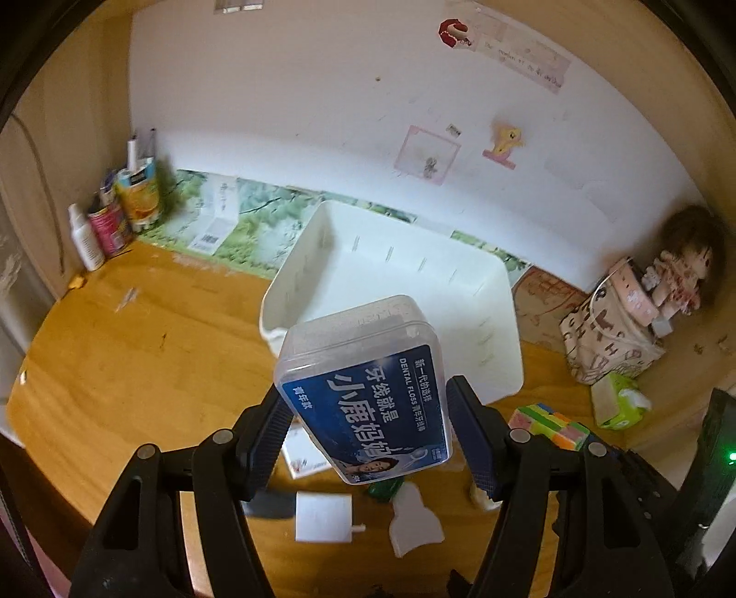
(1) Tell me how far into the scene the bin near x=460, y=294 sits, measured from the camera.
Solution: 47.3 cm
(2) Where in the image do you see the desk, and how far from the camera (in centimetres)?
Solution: x=137, y=345, 28.3 cm
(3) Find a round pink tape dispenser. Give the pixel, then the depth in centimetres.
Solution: no round pink tape dispenser visible
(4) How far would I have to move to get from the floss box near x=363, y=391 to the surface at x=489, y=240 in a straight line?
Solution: 39.4 cm
